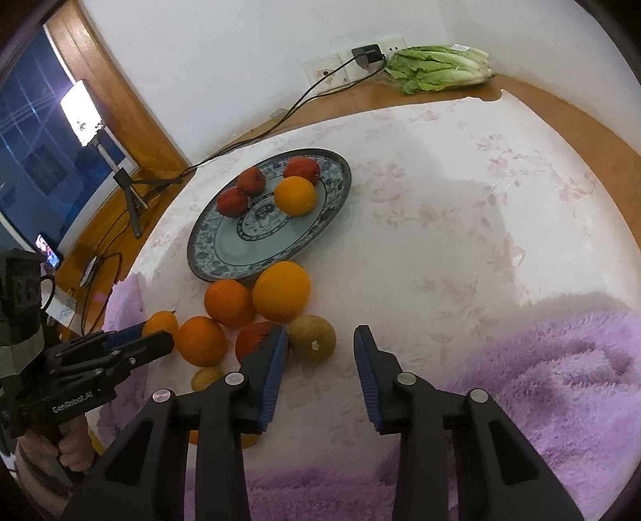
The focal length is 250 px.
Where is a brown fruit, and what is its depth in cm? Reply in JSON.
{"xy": [311, 336], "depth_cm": 12.3}
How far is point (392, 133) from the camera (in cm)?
25.0
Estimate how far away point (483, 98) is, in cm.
25.1
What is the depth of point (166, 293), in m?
0.23
